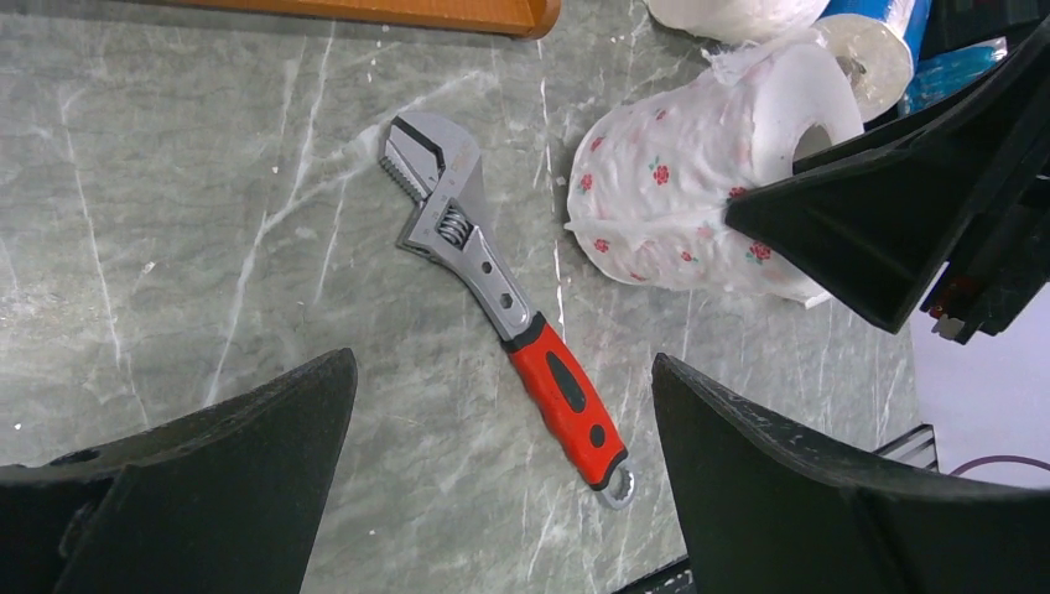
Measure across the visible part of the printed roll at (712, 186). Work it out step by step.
Physical size ≈ 11.0 cm
Edge pixels: (700, 287), (728, 53)
Apparent size = √((728 - 700)² + (287 - 53)²) = 236 px
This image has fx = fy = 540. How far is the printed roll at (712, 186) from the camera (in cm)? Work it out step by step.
Depth = focal length · physical size / apparent size = 540 · 11.0 / 236 = 25.2 cm
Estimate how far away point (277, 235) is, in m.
0.227
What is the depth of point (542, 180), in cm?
32.0
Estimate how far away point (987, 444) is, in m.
0.661
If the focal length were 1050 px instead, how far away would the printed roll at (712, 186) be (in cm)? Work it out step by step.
Depth = focal length · physical size / apparent size = 1050 · 11.0 / 236 = 48.9 cm
